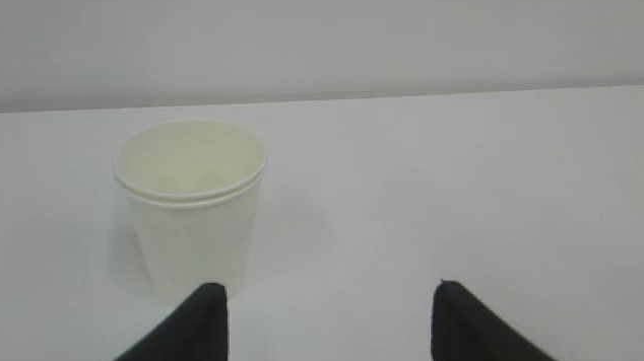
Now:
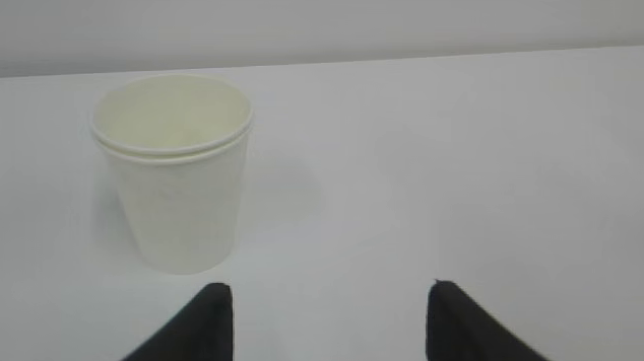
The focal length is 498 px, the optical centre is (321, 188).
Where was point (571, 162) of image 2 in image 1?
[572, 204]
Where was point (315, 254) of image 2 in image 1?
[322, 292]
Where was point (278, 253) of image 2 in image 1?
[287, 291]
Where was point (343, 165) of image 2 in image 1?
[350, 205]
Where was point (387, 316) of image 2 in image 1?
[392, 356]
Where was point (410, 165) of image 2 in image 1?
[415, 205]
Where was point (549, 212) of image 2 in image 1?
[550, 254]
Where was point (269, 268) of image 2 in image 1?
[278, 306]
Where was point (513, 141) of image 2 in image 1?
[515, 182]
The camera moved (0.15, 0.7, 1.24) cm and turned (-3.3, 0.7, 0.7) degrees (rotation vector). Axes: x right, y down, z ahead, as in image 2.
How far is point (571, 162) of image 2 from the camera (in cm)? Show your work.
In image 1: (572, 204)
Lens distortion: small
With the camera's turn undone = (572, 204) rotated by (3.3, -0.7, -0.7) degrees = (564, 172)
Disparity in y = 172 - 162 = 10 px
Pixels from centre = 172 - 188 = -16 px
Depth = (focal length * move down - pixels from centre * move ahead) / disparity = (498 * 0.7 - (-16) * 1.24) / 10 = (348.6 - (-19.84)) / 10 = 368.44 / 10 = 36.8 cm
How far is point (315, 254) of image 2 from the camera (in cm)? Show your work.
In image 1: (322, 292)
Lens distortion: small
With the camera's turn undone = (322, 292) rotated by (3.3, -0.7, -0.7) degrees = (317, 262)
Disparity in y = 262 - 254 = 8 px, too small to triangulate
Depth by eye ≈ 28.0 cm
